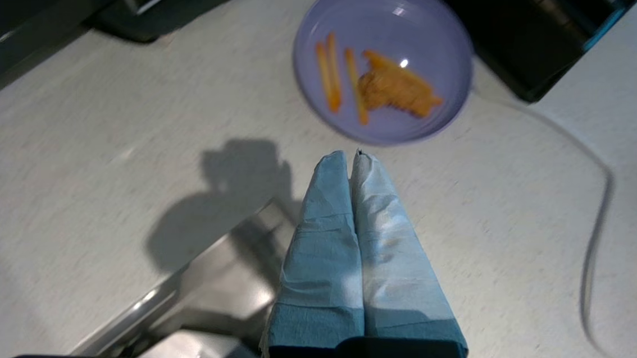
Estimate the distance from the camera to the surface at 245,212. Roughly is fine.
36 cm.
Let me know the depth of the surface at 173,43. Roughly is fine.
38 cm.
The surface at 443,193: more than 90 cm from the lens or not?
Nope.
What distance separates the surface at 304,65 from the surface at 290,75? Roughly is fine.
3 cm.
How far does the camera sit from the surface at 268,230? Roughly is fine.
36 cm.
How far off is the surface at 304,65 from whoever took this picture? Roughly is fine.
37 cm.
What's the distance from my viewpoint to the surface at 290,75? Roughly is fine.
39 cm.
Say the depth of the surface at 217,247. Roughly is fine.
35 cm.
